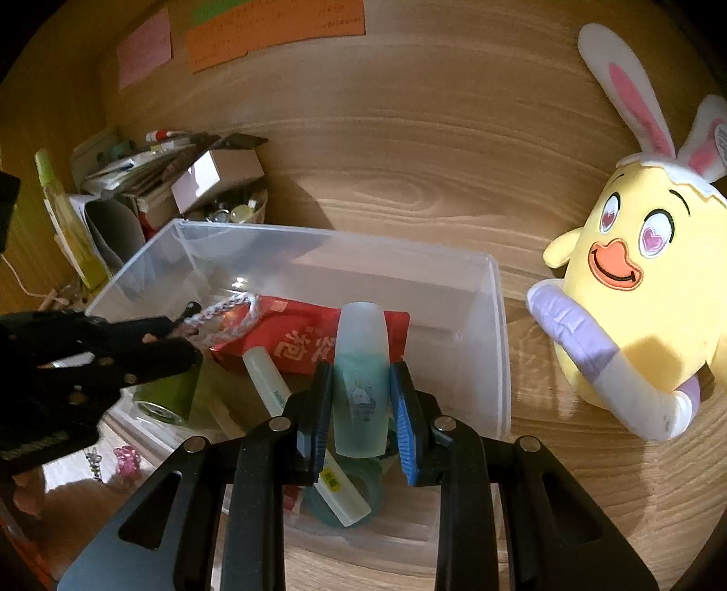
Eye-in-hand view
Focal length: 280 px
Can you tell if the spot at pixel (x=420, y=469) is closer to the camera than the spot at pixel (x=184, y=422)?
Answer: yes
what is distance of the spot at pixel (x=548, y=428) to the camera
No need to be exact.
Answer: about 145 mm
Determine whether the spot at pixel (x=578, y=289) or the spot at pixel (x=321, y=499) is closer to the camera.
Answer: the spot at pixel (x=321, y=499)
